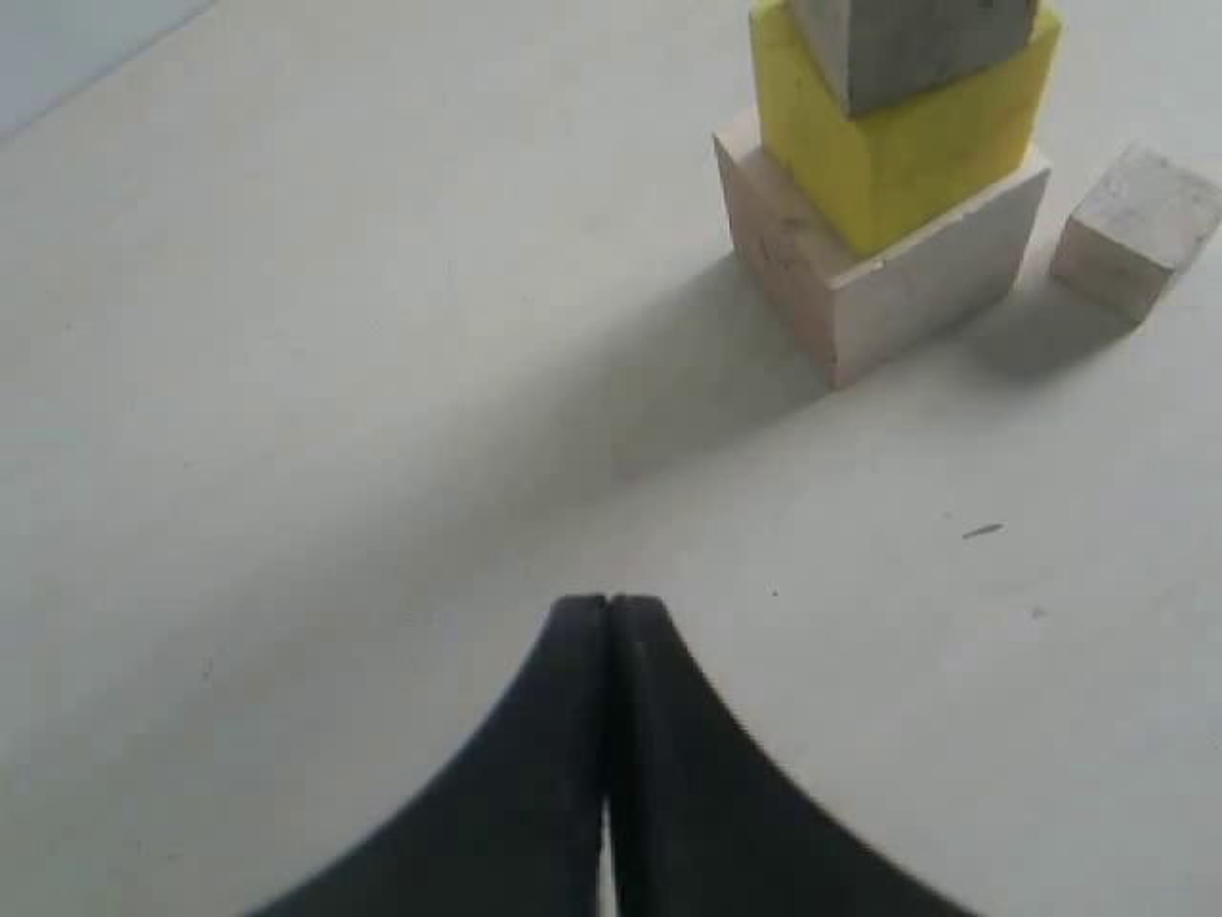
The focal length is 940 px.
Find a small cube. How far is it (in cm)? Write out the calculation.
Pixel: (1152, 214)
Edge pixels: (1088, 195), (1186, 269)
Apparent size = √((1186 − 1088)² + (269 − 195)²) = 123 px
Real size ≈ 4.1 cm
Depth = focal length × real size / apparent size = 940 × 4.1 / 123 = 31.3 cm
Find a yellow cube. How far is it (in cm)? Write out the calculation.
Pixel: (884, 172)
Edge pixels: (762, 126), (1031, 132)
Apparent size = √((1031 − 762)² + (132 − 126)²) = 269 px
Real size ≈ 8.1 cm
Depth = focal length × real size / apparent size = 940 × 8.1 / 269 = 28.3 cm
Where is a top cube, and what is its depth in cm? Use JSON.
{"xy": [881, 52], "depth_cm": 23.4}
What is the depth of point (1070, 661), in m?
0.318
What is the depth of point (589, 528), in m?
0.374
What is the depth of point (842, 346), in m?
0.337
